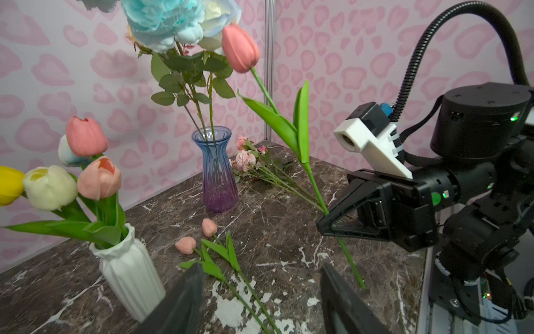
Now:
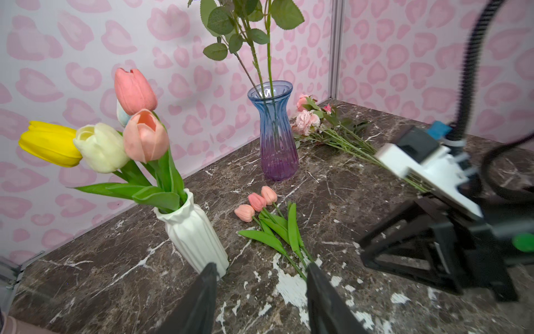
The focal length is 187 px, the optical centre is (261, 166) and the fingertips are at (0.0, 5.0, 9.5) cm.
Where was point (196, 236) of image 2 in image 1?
[135, 270]
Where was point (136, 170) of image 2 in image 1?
[78, 207]
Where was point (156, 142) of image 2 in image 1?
[113, 183]
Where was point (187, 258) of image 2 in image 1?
[121, 298]
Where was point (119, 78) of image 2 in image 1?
[74, 125]
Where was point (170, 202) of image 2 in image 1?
[111, 237]
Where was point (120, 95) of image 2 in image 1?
[72, 140]
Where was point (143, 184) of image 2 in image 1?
[84, 220]
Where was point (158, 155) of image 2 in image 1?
[110, 194]
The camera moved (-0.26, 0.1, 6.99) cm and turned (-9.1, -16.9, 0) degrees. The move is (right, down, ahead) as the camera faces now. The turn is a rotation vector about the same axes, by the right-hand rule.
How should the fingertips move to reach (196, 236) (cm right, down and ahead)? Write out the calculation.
Same point in image 1: (135, 270)
Lens distortion: small, but non-square pixels can throw off triangulation
Estimated depth ≈ 26.9 cm
Right of the camera ≈ -9.3 cm
Down from the camera ≈ 9.4 cm
From the fingertips = (right, down, depth) - fingertips = (-9.3, 9.4, 26.9) - (0.0, 5.0, 9.5) = (-9.3, 4.4, 17.4) cm
Would the fingertips close on that exact spot? no
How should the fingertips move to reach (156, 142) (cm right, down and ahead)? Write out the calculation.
Same point in image 1: (113, 183)
Lens distortion: small
Corrected for the turn = (113, 183) rotated by (9.1, 16.9, 0) degrees = (188, 153)
Parallax in x = 188 - 156 = 32 px
Pixels from centre = 188 - 261 = -73 px
Depth = (focal length * move right - pixels from centre * move ahead) / parallax = (187 * (-0.26) - (-73) * 6.99) / 32 = (-48.62 - (-510.27)) / 32 = 461.65 / 32 = 14.4 cm
Right of the camera ≈ -8.0 cm
Down from the camera ≈ -1.7 cm
From the fingertips = (right, down, depth) - fingertips = (-8.0, -1.7, 14.4) - (0.0, 5.0, 9.5) = (-8.0, -6.7, 4.9) cm
Would the fingertips close on that exact spot? no
